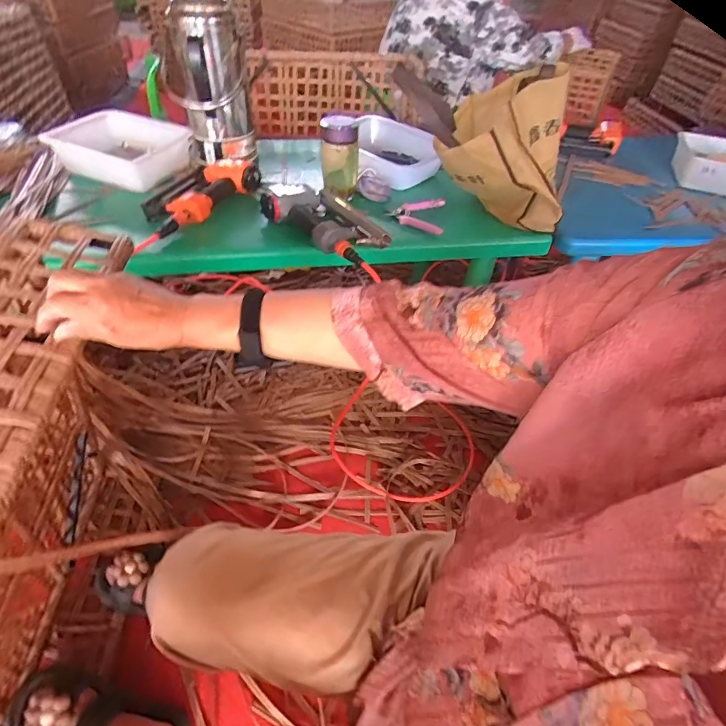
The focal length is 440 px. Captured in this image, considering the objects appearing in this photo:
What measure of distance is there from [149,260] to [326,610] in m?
0.651

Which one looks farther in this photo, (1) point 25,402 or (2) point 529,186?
(2) point 529,186

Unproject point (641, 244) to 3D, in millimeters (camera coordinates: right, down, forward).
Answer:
(607, -258, 949)

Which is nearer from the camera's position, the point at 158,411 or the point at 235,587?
the point at 235,587

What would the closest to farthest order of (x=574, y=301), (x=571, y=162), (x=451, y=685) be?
(x=574, y=301), (x=451, y=685), (x=571, y=162)

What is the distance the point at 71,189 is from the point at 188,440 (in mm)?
598

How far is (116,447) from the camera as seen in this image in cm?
93.1

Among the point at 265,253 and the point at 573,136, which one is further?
the point at 573,136

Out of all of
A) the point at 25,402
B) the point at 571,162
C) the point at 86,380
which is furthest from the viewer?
the point at 571,162

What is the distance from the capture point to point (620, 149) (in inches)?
50.78

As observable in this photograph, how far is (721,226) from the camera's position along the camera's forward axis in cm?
100.7

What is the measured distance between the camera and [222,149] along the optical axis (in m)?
1.003

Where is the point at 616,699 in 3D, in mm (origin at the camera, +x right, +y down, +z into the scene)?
(99, 131, 171)

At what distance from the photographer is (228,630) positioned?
1.303 feet

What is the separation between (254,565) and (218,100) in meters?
0.931

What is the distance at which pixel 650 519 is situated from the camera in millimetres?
184

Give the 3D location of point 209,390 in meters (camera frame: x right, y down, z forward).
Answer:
(-0.389, 0.069, 1.103)

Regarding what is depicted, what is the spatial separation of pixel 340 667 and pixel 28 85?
201.1 cm

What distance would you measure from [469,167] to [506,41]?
53.64 inches

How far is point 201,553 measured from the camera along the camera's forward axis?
0.444 m

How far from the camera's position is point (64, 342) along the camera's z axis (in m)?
0.427

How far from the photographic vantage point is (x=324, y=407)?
1.131 metres

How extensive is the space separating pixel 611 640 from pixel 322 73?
5.075 ft
